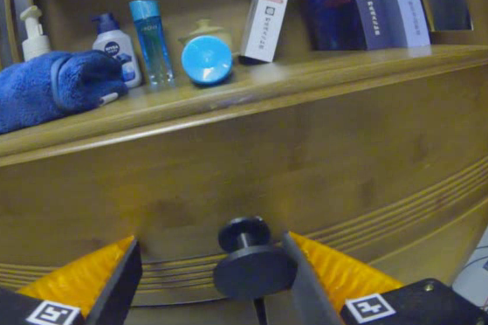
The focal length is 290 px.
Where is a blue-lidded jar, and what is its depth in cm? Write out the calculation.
Location: (206, 58)
Endpoints: (184, 71), (231, 49)
Span in pixels = sqrt((231 - 184)**2 + (71 - 49)**2) = 52 px
Physical span ~ 3.2 cm
Depth = focal length * physical span / span in pixels = 290 * 3.2 / 52 = 17.8 cm
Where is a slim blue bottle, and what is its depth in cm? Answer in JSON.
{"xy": [152, 42], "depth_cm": 38.6}
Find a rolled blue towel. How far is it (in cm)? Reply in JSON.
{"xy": [28, 95], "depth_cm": 18.3}
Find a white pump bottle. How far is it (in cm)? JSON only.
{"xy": [34, 35], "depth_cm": 35.0}
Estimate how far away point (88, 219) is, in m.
0.146
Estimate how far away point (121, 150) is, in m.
0.135
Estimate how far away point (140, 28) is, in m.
0.376
